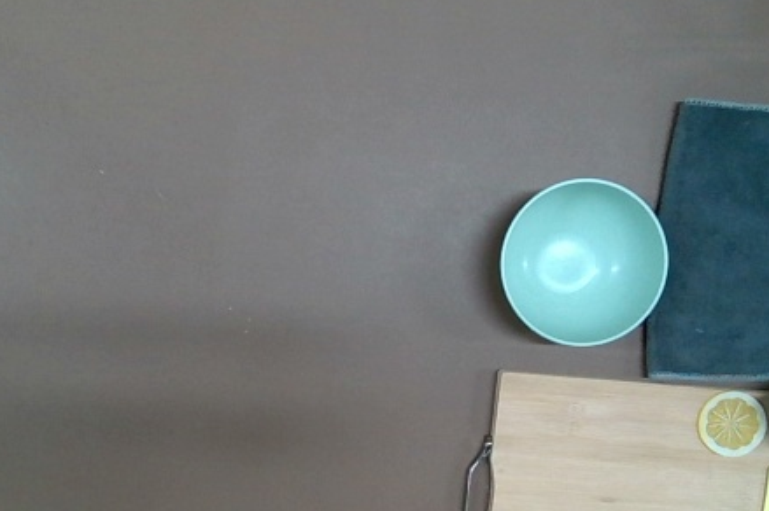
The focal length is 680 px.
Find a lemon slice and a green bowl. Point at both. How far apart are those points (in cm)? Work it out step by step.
Lemon slice: pixel (731, 420), depth ≈ 58.2 cm
Green bowl: pixel (582, 263), depth ≈ 57.5 cm
Difference in the image plane ≈ 19.0 cm
Depth difference = 58.2 - 57.5 = 0.7 cm
Straight-line distance = sqrt(difference in the image plane^2 + depth difference^2) = sqrt(19.0^2 + 0.7^2) = 19.0 cm
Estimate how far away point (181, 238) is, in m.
0.591
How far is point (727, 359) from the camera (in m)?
0.588
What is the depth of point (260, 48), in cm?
57.5
